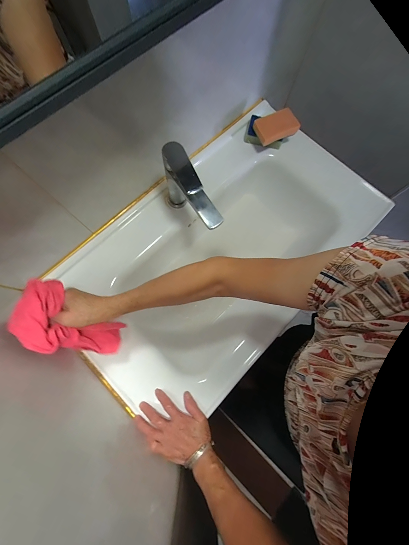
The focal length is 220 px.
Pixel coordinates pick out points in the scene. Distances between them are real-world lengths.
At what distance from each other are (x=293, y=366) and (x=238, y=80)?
0.753 metres

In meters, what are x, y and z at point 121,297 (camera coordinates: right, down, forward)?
(-0.140, 0.043, 0.378)

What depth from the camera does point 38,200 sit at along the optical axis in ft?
1.307

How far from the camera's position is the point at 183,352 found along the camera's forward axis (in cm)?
53.6

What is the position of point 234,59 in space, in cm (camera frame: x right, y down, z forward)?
(7.4, -53.2, 55.9)

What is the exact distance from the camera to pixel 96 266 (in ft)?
1.776

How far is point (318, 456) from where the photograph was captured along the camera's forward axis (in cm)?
23.9

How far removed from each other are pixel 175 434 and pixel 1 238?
474 millimetres

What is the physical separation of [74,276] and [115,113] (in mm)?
349

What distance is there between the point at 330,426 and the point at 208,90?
2.844ft

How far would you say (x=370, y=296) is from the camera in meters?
0.197

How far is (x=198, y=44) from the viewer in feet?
1.872

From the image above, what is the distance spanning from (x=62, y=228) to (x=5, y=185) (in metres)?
0.109

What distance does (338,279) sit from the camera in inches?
8.68

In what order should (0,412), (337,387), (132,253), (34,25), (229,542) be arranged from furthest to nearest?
(132,253) > (34,25) > (229,542) > (0,412) > (337,387)

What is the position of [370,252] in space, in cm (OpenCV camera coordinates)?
(15.9, -1.9, 21.4)

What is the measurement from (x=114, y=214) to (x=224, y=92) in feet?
1.691

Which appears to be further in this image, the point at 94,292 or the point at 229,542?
the point at 94,292

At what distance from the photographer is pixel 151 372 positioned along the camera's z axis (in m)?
0.493

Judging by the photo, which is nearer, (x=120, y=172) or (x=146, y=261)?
(x=120, y=172)

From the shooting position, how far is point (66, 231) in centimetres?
46.1

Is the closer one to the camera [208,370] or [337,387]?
[337,387]

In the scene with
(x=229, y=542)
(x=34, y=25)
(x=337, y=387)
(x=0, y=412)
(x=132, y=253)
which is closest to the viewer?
(x=337, y=387)
